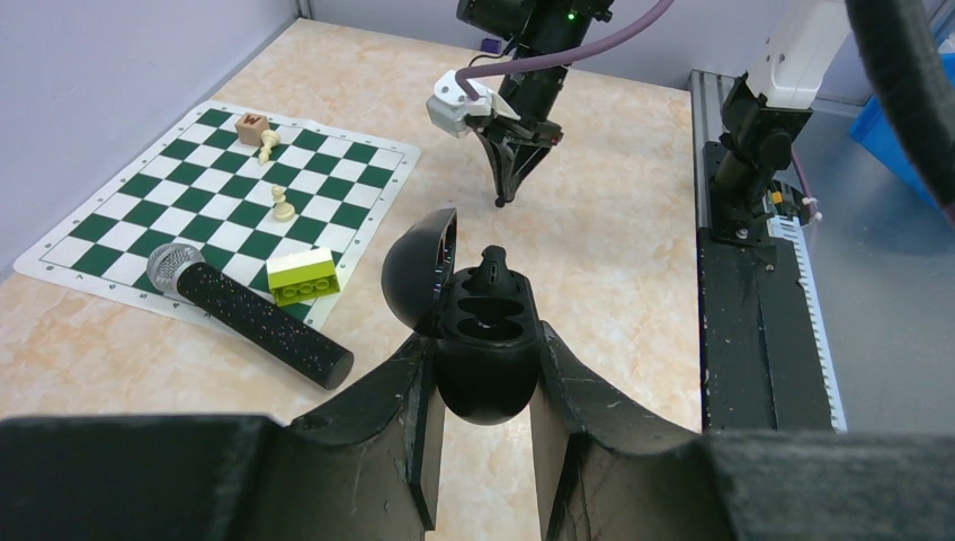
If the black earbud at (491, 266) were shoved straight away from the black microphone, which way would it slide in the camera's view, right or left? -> Right
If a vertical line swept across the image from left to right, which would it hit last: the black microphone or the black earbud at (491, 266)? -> The black earbud
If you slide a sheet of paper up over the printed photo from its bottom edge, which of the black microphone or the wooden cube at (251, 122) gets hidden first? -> The black microphone
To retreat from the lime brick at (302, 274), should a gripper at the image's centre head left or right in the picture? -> Right
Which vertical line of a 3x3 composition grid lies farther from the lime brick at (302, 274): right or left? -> Right
